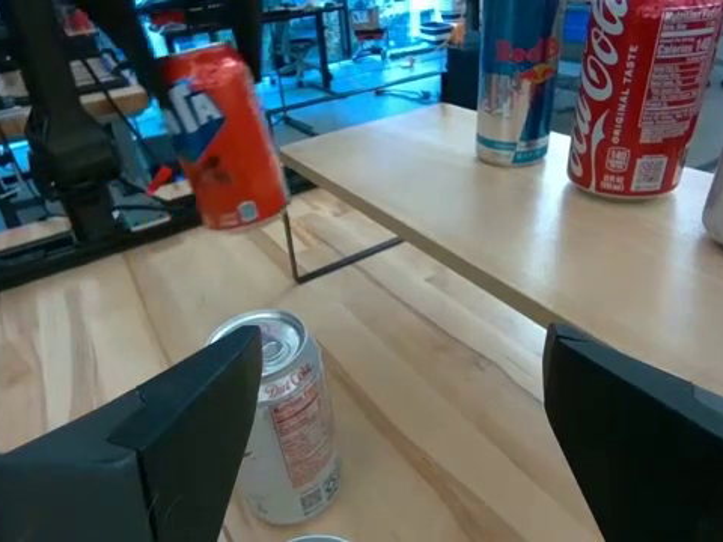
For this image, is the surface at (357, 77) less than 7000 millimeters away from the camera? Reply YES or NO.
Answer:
YES.
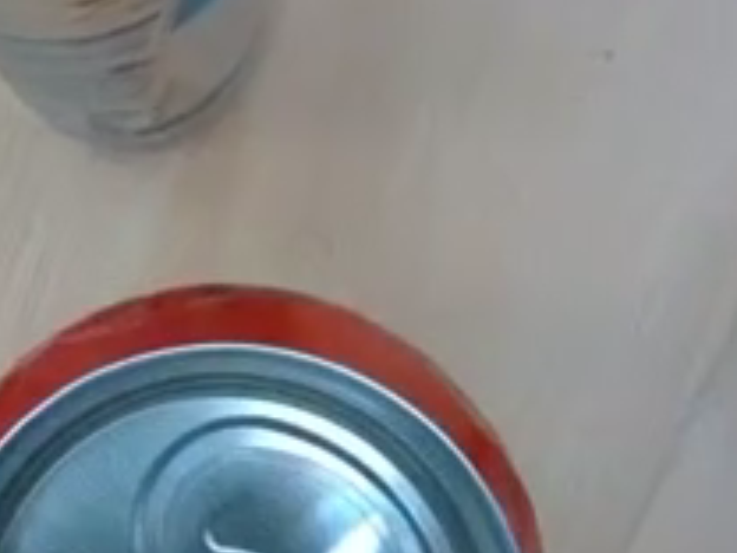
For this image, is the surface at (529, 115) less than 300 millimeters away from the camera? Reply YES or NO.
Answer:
YES.
